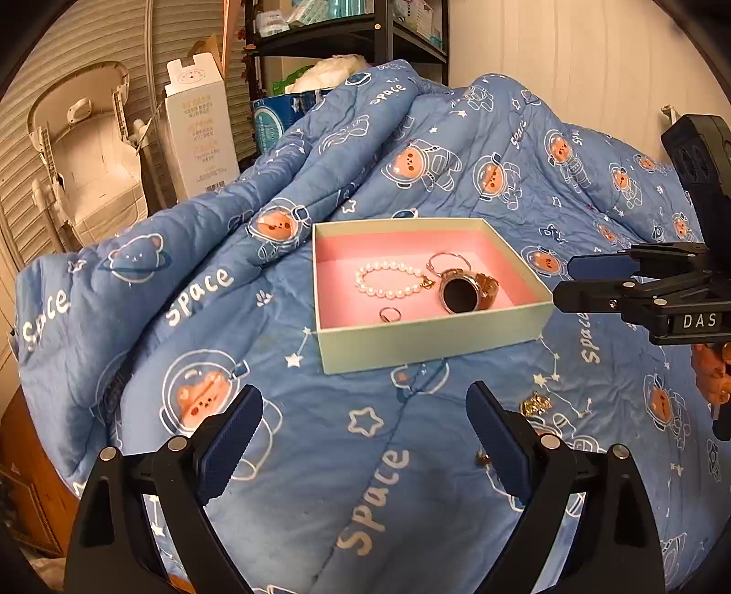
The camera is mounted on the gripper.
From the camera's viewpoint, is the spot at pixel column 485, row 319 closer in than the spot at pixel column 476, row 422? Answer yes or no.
no

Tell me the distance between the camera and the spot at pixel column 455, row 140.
about 33.3 centimetres

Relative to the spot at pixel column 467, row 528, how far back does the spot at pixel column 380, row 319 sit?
about 13.1 centimetres

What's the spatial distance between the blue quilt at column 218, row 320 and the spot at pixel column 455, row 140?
about 37.5 centimetres

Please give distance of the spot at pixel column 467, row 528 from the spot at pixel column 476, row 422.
about 9.0 centimetres

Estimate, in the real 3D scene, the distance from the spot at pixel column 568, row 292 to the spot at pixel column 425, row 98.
about 43.6 centimetres

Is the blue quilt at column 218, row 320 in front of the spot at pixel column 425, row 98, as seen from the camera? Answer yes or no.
yes

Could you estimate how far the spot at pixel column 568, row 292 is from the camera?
about 12.7 centimetres

